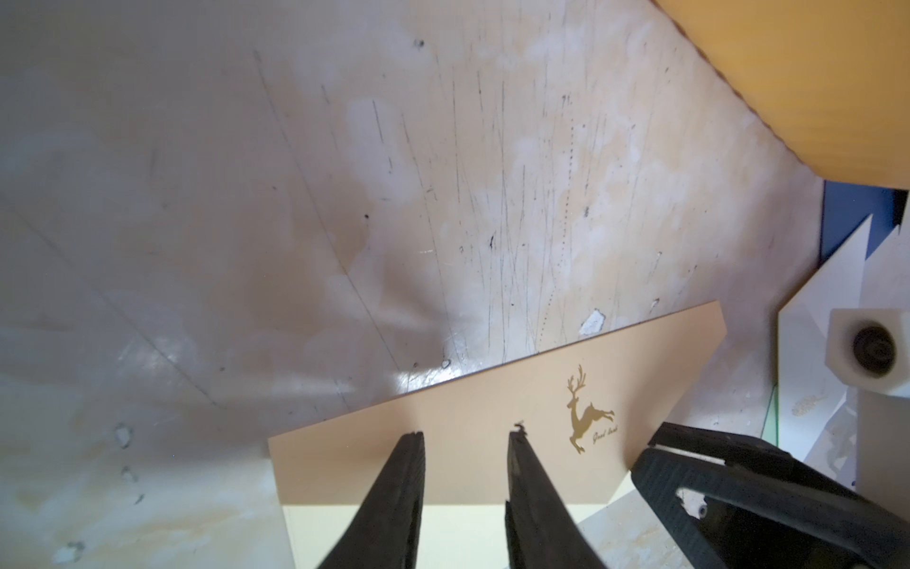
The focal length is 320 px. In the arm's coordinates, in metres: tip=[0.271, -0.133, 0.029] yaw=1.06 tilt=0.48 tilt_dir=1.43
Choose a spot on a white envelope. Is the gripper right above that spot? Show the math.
White envelope: pixel (811, 316)
Where the gripper would land: (434, 411)
Offset right in the image ~ 0.317 m
Offset up in the image ~ -0.029 m, after correcting for the viewing angle (in raw pixels, the point is above the landing spot)
Image right, in the arm's axes = (cos(yaw), sin(yaw)) = (cos(1.06), sin(1.06)) = (0.489, 0.872)
Image up, in the arm's axes = (-sin(yaw), cos(yaw)) = (-0.872, 0.489)
Move = offset right * image right + offset up * image up = 0.317 * (0.489, 0.872) + (-0.029) * (-0.872, 0.489) = (0.180, 0.262) m
New position = tip + move = (0.271, -0.133) + (0.180, 0.262) = (0.451, 0.129) m
Length of the move = sqrt(0.180**2 + 0.262**2) = 0.318 m
Lined up (within 0.02 m)? 0.318 >= 0.02, so no
